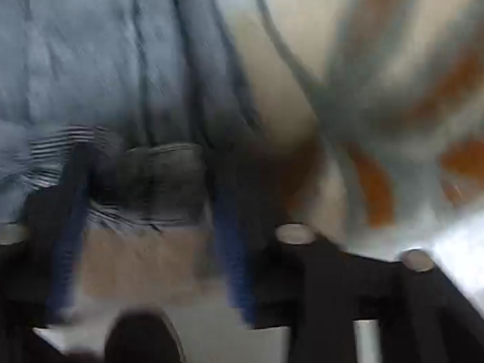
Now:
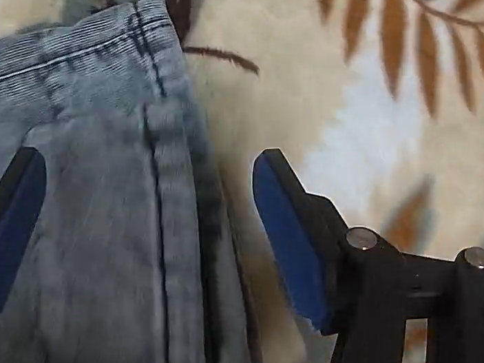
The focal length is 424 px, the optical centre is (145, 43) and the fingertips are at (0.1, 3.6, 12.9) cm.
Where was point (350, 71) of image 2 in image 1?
out of view
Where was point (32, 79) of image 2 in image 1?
out of view
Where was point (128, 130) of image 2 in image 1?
out of view
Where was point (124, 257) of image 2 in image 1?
[101, 17]
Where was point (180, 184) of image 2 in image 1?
out of view
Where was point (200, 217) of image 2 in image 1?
out of view
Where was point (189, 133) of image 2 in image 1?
out of view
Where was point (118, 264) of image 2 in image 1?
[96, 25]
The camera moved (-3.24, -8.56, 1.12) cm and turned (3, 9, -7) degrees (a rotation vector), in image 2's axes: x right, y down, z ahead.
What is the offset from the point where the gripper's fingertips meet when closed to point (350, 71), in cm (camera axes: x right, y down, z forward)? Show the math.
In image 1: out of view, so can't triangulate
Depth ≈ 16.7 cm
Right of the camera ≈ 8.8 cm
Down from the camera ≈ 1.2 cm
From the fingertips = (right, down, depth) - fingertips = (8.8, 1.2, 16.7) - (0.1, 3.6, 12.9) = (8.7, -2.4, 3.8) cm
Between the fingers? no
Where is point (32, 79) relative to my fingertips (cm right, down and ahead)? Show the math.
In image 1: out of view, so can't triangulate
Depth ≈ 19.3 cm
Right of the camera ≈ -5.3 cm
Down from the camera ≈ 1.7 cm
From the fingertips = (right, down, depth) - fingertips = (-5.3, 1.7, 19.3) - (0.1, 3.6, 12.9) = (-5.4, -1.9, 6.4) cm
Between the fingers? no
